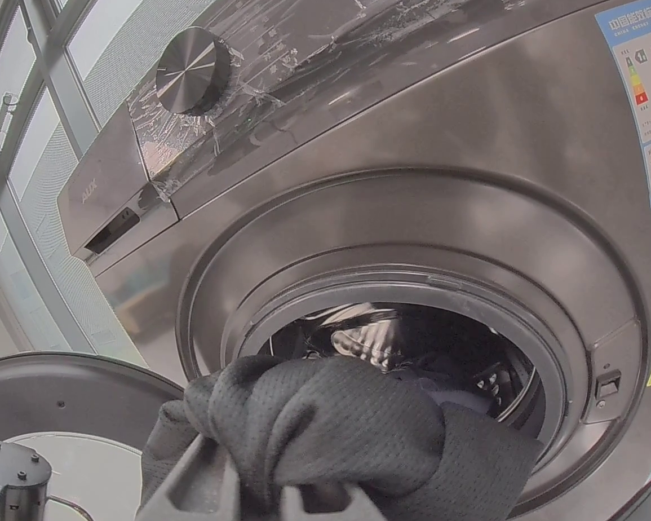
The surface at (488, 40) has a depth from the camera of 0.120 m.
The surface at (194, 265) appears at a camera distance of 0.235 m.
From the lens, the surface at (493, 237) is about 0.172 m away.
